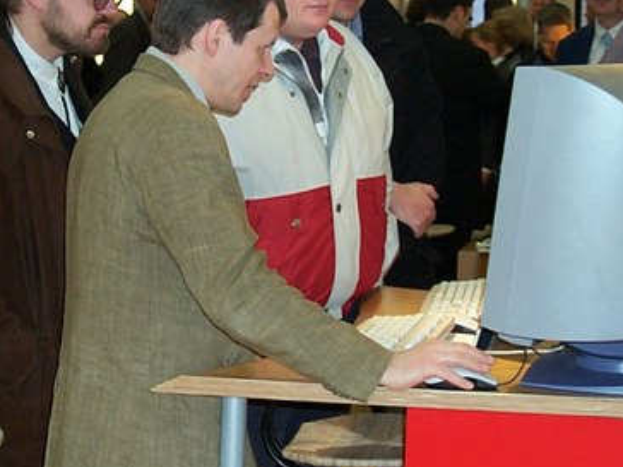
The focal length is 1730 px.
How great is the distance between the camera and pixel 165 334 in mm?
2523

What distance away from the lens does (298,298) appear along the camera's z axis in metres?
2.45

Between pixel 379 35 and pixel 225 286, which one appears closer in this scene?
pixel 225 286

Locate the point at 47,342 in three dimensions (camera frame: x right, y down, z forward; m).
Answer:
(-0.50, 0.21, 3.25)

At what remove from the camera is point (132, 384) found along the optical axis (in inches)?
99.2

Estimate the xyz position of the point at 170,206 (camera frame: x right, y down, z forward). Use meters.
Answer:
(-0.20, -0.04, 2.42)

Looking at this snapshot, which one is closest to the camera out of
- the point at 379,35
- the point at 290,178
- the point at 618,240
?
the point at 618,240

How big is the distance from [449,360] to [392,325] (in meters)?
0.42

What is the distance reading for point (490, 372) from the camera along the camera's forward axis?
8.09 ft

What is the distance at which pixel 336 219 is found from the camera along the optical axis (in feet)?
10.4

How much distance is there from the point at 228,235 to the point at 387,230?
1.16 meters

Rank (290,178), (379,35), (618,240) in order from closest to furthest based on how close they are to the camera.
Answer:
1. (618,240)
2. (290,178)
3. (379,35)

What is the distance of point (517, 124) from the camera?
7.93ft

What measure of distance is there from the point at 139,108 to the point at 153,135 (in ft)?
0.18

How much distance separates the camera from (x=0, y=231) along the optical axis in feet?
10.5

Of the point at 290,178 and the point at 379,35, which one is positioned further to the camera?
the point at 379,35

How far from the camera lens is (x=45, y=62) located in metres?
3.33

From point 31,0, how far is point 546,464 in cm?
147

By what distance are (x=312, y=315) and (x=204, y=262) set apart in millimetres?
168

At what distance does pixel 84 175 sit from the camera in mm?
2531

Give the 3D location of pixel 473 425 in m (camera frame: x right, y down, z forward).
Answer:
(0.22, 0.26, 2.38)

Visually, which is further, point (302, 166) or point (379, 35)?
point (379, 35)

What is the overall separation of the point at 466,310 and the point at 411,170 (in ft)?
4.81
